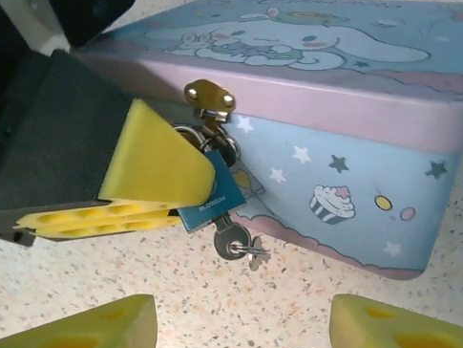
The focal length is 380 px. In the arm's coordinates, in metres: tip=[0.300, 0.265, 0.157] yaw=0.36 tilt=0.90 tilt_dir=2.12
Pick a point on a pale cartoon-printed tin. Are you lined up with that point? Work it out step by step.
Pale cartoon-printed tin: at (360, 161)
Spot straight below the gripper: (298, 327)
Offset right in the picture ≈ 0.036 m
Offset up in the picture ≈ 0.047 m
Picture right, in the arm's axes = (cos(yaw), sin(yaw)) = (cos(0.36), sin(0.36)) = (0.936, 0.352)
Picture up, in the arm's axes = (-sin(yaw), cos(yaw)) = (-0.352, 0.936)
Move = offset right · picture right + offset up · picture up = 0.036 · (0.936, 0.352) + 0.047 · (-0.352, 0.936) = (0.017, 0.057) m
Goal = tip + move = (0.300, 0.265) + (0.017, 0.057) = (0.317, 0.322) m
Length of the move = √(0.017² + 0.057²) = 0.059 m
Lined up (within 0.02 m)? 0.059 ≥ 0.02, so no
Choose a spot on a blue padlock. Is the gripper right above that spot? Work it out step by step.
Blue padlock: at (221, 191)
Spot straight below the gripper: (298, 327)
Offset right in the picture ≈ -0.014 m
Offset up in the picture ≈ 0.044 m
Picture right, in the arm's axes = (cos(yaw), sin(yaw)) = (cos(0.36), sin(0.36)) = (0.936, 0.352)
Picture up, in the arm's axes = (-sin(yaw), cos(yaw)) = (-0.352, 0.936)
Move = offset right · picture right + offset up · picture up = -0.014 · (0.936, 0.352) + 0.044 · (-0.352, 0.936) = (-0.029, 0.036) m
Goal = tip + move = (0.300, 0.265) + (-0.029, 0.036) = (0.271, 0.301) m
Length of the move = √((-0.029)² + 0.036²) = 0.046 m
Lined up (within 0.02 m)? 0.046 ≥ 0.02, so no
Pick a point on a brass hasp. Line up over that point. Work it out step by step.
Brass hasp: at (209, 97)
Spot straight below the gripper: (298, 327)
Offset right in the picture ≈ -0.015 m
Offset up in the picture ≈ 0.077 m
Picture right, in the arm's axes = (cos(yaw), sin(yaw)) = (cos(0.36), sin(0.36)) = (0.936, 0.352)
Picture up, in the arm's axes = (-sin(yaw), cos(yaw)) = (-0.352, 0.936)
Move = offset right · picture right + offset up · picture up = -0.015 · (0.936, 0.352) + 0.077 · (-0.352, 0.936) = (-0.041, 0.067) m
Goal = tip + move = (0.300, 0.265) + (-0.041, 0.067) = (0.259, 0.332) m
Length of the move = √((-0.041)² + 0.067²) = 0.079 m
Lined up already (within 0.02 m)? 0.079 ≥ 0.02, so no
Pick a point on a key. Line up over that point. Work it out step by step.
Key: at (234, 243)
Spot straight below the gripper: (298, 327)
Offset right in the picture ≈ -0.011 m
Offset up in the picture ≈ 0.027 m
Picture right, in the arm's axes = (cos(yaw), sin(yaw)) = (cos(0.36), sin(0.36)) = (0.936, 0.352)
Picture up, in the arm's axes = (-sin(yaw), cos(yaw)) = (-0.352, 0.936)
Move = offset right · picture right + offset up · picture up = -0.011 · (0.936, 0.352) + 0.027 · (-0.352, 0.936) = (-0.020, 0.021) m
Goal = tip + move = (0.300, 0.265) + (-0.020, 0.021) = (0.280, 0.286) m
Length of the move = √((-0.020)² + 0.021²) = 0.029 m
Lined up already (within 0.02 m)? 0.029 ≥ 0.02, so no
